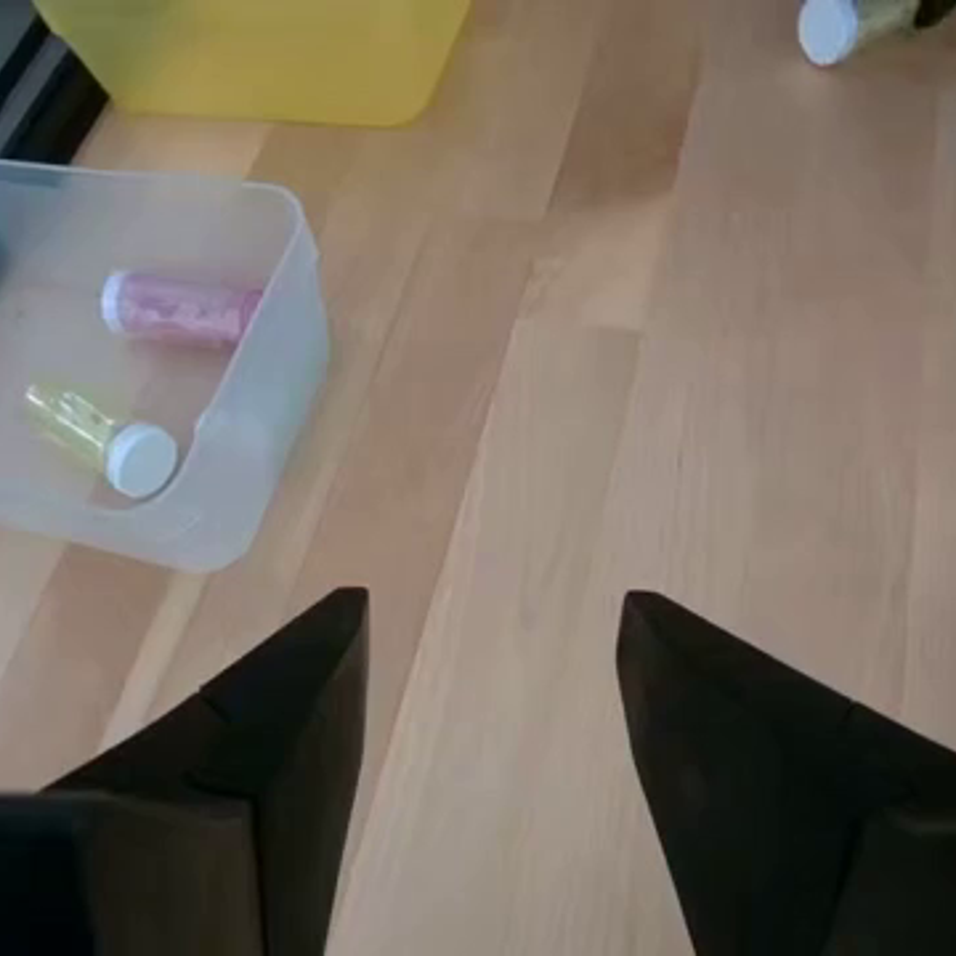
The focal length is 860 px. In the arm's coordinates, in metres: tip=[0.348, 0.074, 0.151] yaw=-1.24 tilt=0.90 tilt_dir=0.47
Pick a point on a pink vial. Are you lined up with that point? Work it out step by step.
Pink vial: pixel (165, 309)
Spot straight below the gripper: (554, 840)
Gap right in the picture ~ -0.136 m
Gap up in the picture ~ 0.195 m
Picture right, in the arm's axes = (cos(yaw), sin(yaw)) = (cos(-1.24), sin(-1.24)) = (0.325, -0.946)
Picture up, in the arm's axes = (-sin(yaw), cos(yaw)) = (0.946, 0.325)
Move = gap right * picture right + gap up * picture up = -0.136 * (0.325, -0.946) + 0.195 * (0.946, 0.325) = (0.140, 0.192) m
New position = tip + move = (0.348, 0.074) + (0.140, 0.192) = (0.488, 0.266) m
Length of the move = sqrt(0.140**2 + 0.192**2) = 0.238 m
Lined up (within 0.02 m)? 0.238 >= 0.02, so no
